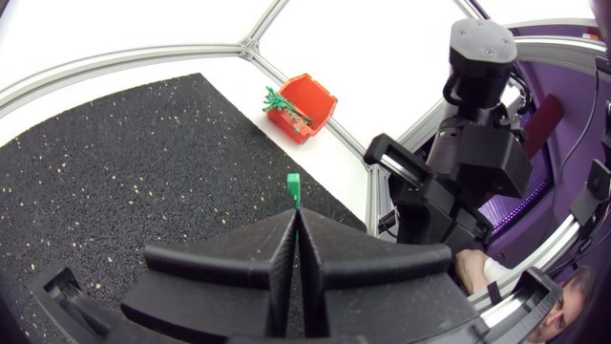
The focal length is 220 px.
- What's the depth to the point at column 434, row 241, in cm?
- 12.7 cm
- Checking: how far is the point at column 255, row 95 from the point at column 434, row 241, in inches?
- 23.6 in
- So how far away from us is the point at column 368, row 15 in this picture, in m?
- 0.631 m
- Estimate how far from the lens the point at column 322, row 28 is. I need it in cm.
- 70.2 cm
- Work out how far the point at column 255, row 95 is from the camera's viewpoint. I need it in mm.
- 626 mm
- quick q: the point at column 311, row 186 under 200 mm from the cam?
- nope
